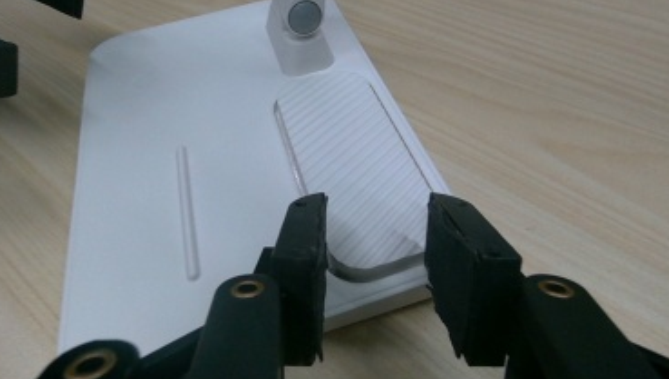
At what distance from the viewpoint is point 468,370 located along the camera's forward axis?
11.0cm

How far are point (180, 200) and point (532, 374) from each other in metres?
0.118

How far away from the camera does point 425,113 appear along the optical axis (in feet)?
0.575

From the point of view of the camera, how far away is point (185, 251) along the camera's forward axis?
0.368ft

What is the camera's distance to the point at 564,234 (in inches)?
5.32

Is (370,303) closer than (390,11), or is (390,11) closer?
(370,303)

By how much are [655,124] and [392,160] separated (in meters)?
0.125

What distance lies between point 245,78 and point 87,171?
0.073m

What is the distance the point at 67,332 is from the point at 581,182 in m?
0.173

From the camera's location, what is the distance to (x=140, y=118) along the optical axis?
0.166 m

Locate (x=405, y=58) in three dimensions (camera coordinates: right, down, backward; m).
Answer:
(0.036, -0.066, -0.199)

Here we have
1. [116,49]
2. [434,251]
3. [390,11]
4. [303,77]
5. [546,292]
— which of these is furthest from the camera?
[390,11]

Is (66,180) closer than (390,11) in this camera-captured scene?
Yes

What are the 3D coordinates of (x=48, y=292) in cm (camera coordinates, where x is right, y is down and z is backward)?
(-9.5, 3.4, -13.0)

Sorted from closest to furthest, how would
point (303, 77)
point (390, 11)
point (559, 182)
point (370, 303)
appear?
point (370, 303)
point (559, 182)
point (303, 77)
point (390, 11)

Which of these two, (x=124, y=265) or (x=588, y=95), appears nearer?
(x=124, y=265)

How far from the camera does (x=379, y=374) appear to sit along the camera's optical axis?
111mm

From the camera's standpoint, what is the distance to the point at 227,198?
0.134 metres

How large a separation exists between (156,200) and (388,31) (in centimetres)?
14.8

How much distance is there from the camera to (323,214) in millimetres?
87

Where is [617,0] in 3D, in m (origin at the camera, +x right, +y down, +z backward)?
(0.163, -0.108, -0.224)

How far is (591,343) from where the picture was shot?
0.176ft

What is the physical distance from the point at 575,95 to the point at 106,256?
7.93 inches
